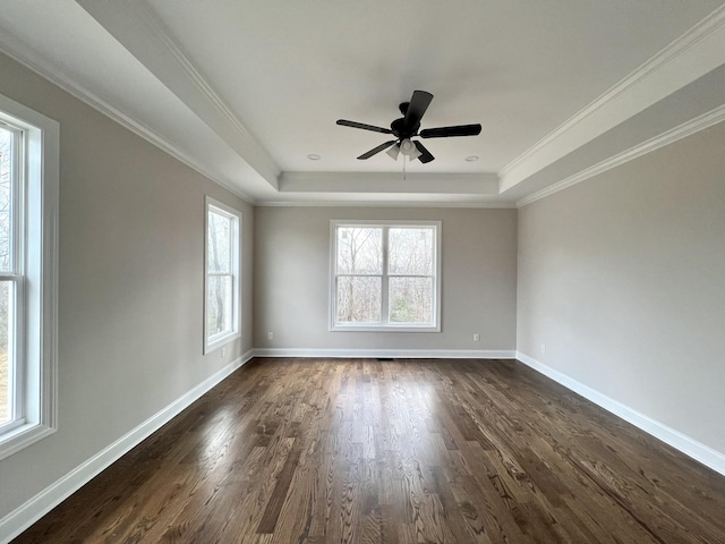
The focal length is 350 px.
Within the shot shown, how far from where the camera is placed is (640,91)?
2.35m

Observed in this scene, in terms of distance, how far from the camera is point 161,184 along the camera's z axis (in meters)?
3.05

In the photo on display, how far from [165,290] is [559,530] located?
332 cm

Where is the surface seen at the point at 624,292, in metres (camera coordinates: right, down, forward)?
(2.53, 0.20, 3.36)

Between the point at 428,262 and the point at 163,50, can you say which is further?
the point at 428,262

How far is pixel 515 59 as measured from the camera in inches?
87.5

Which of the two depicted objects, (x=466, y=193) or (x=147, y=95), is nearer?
(x=147, y=95)

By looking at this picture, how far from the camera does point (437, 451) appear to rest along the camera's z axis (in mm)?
2652

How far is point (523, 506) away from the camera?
6.72 feet

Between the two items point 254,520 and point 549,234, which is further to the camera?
point 549,234

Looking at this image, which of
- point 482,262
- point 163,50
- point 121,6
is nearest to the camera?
point 121,6

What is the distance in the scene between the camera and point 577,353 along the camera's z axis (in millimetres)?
4066

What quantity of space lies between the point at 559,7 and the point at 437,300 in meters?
4.17

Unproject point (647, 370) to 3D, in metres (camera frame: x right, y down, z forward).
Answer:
(2.51, 0.86, 3.07)

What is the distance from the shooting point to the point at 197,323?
371 centimetres

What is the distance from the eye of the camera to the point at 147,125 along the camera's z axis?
8.82 ft

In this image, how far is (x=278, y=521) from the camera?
1.89 m

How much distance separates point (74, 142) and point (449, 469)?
10.5 feet

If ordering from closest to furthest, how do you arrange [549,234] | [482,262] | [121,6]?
[121,6] → [549,234] → [482,262]

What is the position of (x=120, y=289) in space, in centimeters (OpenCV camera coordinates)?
(-177, 13, 255)

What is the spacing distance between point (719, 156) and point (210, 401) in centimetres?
479

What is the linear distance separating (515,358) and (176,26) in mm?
5675

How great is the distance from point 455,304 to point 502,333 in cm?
88
